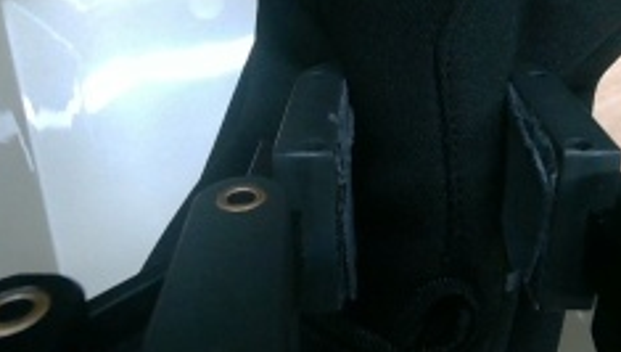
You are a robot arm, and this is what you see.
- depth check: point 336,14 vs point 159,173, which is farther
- point 159,173
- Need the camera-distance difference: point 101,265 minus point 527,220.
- 0.163 m
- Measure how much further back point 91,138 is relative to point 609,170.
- 0.181 m
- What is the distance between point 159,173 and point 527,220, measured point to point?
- 0.193 m
